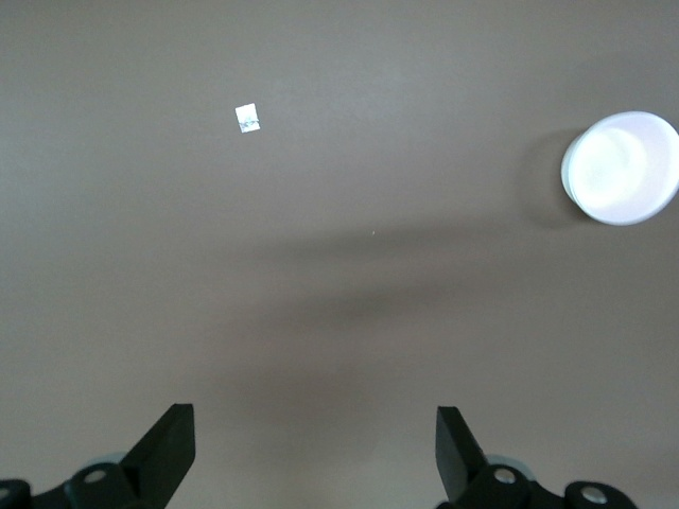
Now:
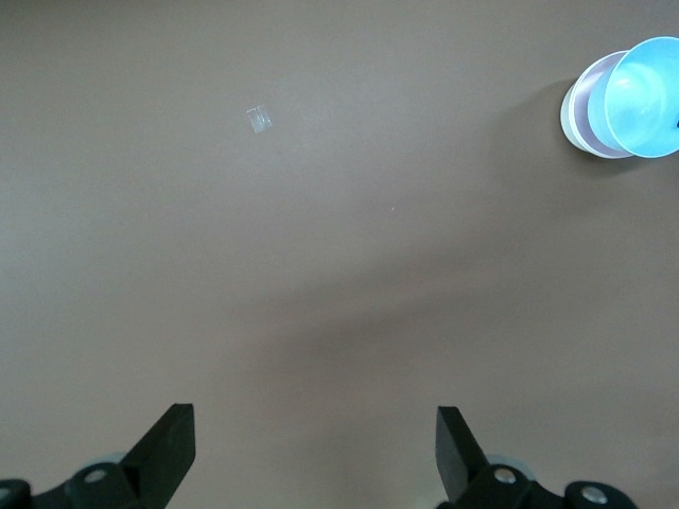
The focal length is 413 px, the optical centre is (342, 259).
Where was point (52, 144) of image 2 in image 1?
[26, 109]
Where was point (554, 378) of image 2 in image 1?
[506, 420]
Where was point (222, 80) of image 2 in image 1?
[213, 70]
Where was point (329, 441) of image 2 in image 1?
[276, 446]
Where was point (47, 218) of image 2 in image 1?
[14, 185]
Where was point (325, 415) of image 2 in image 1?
[275, 421]
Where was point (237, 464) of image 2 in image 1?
hidden
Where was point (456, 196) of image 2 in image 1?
[439, 230]
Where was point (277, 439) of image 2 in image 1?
[225, 437]
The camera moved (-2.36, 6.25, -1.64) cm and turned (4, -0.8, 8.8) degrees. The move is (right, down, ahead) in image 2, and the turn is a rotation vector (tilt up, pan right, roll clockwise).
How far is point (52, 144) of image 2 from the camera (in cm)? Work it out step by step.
Match in image 1: (26, 109)
Lens distortion: small
Corrected for the turn = (26, 109) rotated by (-4, 0.8, -8.8) degrees = (24, 190)
Parallax in y = 190 - 144 = 46 px
Pixels from centre = 190 - 259 = -69 px
Depth = (focal length * move down - pixels from centre * move ahead) / parallax = (413 * 6.25 - (-69) * (-1.64)) / 46 = (2581.25 - 113.16) / 46 = 2468.09 / 46 = 53.7 cm
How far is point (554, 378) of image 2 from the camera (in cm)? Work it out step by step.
Match in image 1: (506, 420)
Lens distortion: small
Corrected for the turn = (506, 420) rotated by (-4, 0.8, -8.8) degrees = (543, 426)
Parallax in y = 426 - 378 = 48 px
Pixels from centre = 426 - 259 = 167 px
Depth = (focal length * move down - pixels from centre * move ahead) / parallax = (413 * 6.25 - 167 * (-1.64)) / 48 = (2581.25 - (-273.88)) / 48 = 2855.13 / 48 = 59.5 cm
